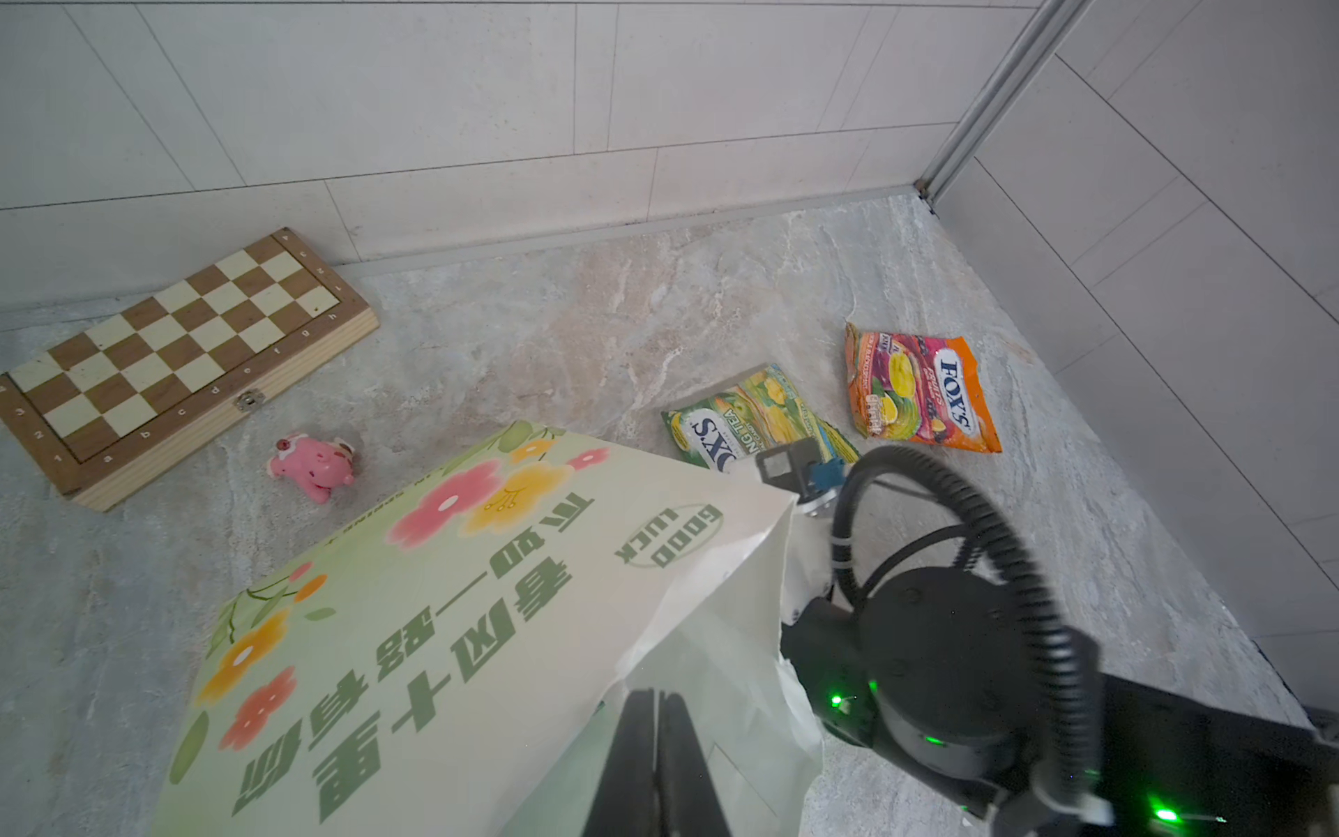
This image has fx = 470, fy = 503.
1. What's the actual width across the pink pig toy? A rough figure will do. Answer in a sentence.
The pink pig toy measures 4 centimetres across.
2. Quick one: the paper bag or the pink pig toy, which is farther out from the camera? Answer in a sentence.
Between the pink pig toy and the paper bag, the one lying at greater depth is the pink pig toy.
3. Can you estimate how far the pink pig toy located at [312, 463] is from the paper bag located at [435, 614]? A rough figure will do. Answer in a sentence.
The segment joining the paper bag and the pink pig toy has a length of 28 centimetres.
